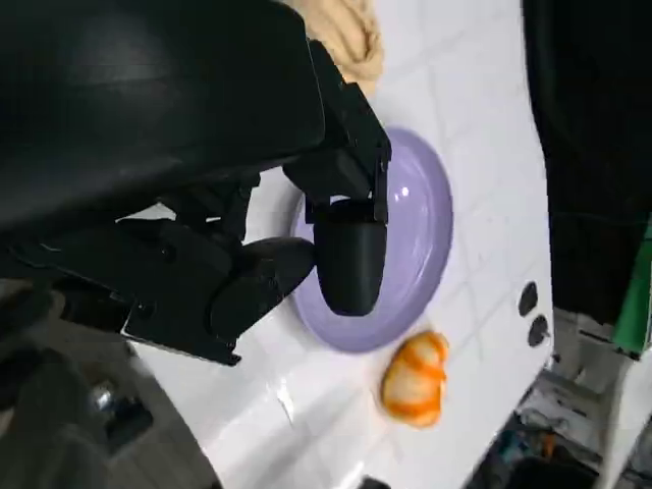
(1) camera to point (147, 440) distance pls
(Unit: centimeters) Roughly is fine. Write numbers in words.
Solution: Ninety-eight centimetres
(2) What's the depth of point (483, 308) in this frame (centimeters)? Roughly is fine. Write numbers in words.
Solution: Fifty-four centimetres
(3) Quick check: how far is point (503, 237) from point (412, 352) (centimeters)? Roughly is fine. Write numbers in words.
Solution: Twenty-two centimetres
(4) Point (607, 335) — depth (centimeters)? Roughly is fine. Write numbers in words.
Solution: Ninety-one centimetres
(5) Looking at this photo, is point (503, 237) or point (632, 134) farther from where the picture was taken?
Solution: Point (632, 134)
